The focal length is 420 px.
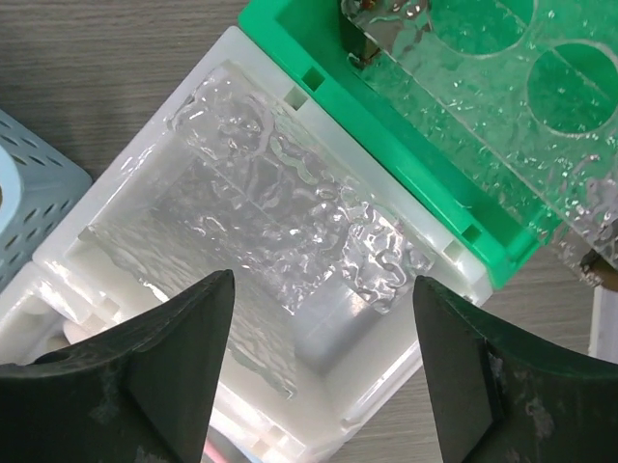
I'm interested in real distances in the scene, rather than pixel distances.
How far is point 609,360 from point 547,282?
0.257 feet

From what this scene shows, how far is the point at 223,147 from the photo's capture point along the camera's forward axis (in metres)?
0.192

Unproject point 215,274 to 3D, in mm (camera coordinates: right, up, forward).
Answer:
(-31, -14, 140)

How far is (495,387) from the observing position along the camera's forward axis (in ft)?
0.243

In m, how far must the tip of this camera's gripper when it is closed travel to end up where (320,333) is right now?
0.118

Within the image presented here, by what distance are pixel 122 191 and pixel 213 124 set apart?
0.044m

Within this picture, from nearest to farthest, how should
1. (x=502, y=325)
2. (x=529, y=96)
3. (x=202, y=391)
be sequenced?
(x=502, y=325) < (x=202, y=391) < (x=529, y=96)

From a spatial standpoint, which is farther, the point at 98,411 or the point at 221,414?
the point at 221,414

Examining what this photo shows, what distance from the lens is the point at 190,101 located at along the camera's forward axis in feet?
0.520

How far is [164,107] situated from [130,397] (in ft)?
0.381

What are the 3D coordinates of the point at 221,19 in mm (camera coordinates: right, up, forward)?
(-47, 115, 228)

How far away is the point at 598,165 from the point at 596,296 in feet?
0.505

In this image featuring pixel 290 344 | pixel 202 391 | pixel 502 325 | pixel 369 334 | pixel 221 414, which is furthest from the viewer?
pixel 369 334

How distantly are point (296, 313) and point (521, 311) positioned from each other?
0.478ft

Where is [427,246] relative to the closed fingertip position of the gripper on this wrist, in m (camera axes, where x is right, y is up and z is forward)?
(0.047, 0.011, 0.028)

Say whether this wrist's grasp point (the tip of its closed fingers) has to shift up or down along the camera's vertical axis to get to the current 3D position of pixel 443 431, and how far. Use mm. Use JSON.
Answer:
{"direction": "down", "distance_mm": 35}

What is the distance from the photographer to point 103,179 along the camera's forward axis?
0.163m

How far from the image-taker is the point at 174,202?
9.45 inches

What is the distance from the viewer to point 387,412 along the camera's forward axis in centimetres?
27.3

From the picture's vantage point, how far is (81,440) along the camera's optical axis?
63 mm

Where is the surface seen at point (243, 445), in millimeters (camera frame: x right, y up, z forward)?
(-29, -95, 186)

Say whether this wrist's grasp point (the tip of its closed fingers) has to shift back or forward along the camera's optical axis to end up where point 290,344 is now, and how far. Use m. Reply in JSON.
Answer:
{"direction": "forward", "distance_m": 0.068}

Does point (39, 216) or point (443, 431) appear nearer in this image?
point (443, 431)

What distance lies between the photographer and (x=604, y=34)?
5.90 inches

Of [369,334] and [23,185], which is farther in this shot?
[369,334]

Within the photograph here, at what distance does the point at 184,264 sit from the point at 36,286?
2.38 inches

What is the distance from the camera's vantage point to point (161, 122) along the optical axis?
160mm
